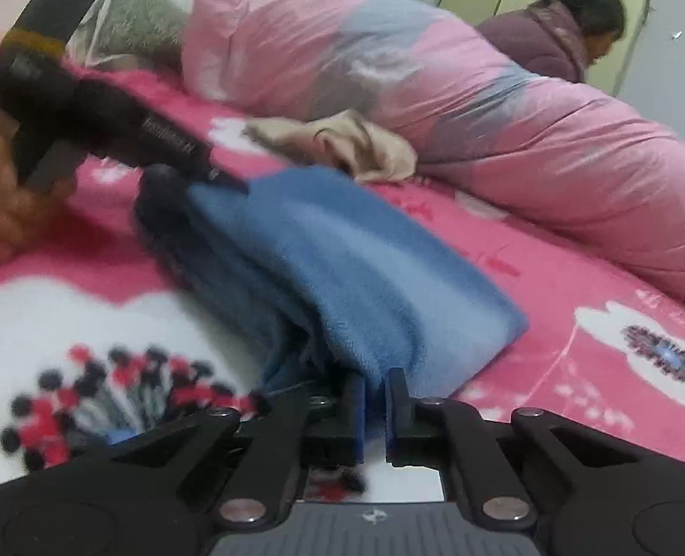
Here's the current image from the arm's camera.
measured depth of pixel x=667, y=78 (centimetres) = 185
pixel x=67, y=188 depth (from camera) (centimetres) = 21
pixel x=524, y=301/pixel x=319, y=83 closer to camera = pixel x=524, y=301
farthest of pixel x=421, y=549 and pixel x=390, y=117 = pixel x=390, y=117
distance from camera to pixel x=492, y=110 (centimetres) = 66
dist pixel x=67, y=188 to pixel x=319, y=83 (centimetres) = 59
